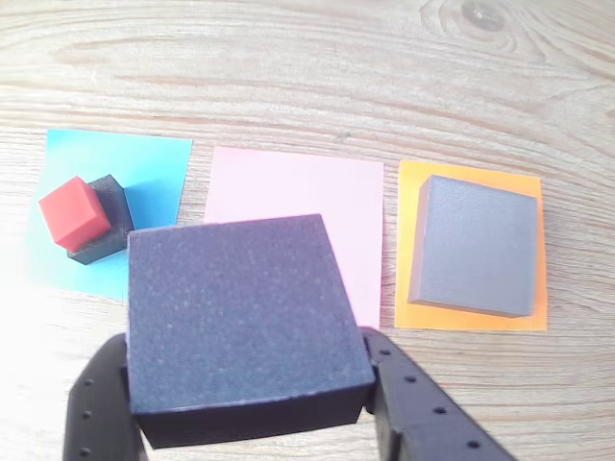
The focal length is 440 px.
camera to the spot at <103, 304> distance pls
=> 25.5 centimetres
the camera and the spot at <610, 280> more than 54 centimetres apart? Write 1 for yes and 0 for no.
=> 0
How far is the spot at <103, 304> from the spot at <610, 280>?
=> 37.5 centimetres
